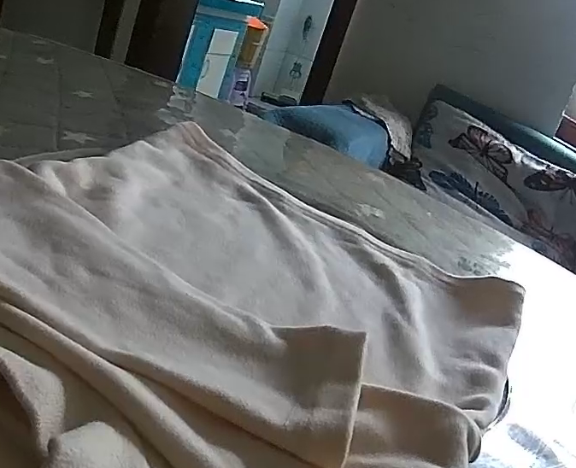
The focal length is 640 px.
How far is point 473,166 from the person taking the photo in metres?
1.78

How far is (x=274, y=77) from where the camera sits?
4644mm

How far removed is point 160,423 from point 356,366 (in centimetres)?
8.2

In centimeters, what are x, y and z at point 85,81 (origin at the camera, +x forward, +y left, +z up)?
(61.0, 19.7, 16.0)

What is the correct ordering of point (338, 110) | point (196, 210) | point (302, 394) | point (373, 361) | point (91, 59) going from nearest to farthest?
point (302, 394)
point (373, 361)
point (196, 210)
point (91, 59)
point (338, 110)

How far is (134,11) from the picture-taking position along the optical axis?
8.118ft

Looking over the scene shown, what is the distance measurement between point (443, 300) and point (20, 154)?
0.28m

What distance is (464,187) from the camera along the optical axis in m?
1.72

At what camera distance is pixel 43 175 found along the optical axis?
320 mm

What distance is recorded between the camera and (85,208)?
12.59 inches

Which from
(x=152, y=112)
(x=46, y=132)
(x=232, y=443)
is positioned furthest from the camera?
(x=152, y=112)

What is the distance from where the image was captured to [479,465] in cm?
24.2

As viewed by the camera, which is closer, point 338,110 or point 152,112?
point 152,112

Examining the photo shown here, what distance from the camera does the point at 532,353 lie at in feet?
1.22

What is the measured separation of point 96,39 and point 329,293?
2.47 m

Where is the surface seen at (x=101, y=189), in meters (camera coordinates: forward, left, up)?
(0.345, 0.103, 0.027)

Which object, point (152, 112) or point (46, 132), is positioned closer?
point (46, 132)

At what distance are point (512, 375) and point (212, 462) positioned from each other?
219mm

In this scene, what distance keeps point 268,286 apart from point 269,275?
0.01 metres

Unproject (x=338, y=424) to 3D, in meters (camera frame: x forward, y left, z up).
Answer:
(0.193, -0.017, -0.059)

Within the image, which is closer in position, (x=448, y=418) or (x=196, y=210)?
(x=448, y=418)

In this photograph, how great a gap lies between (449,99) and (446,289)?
1705 mm

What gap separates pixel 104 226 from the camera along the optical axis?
0.29 m
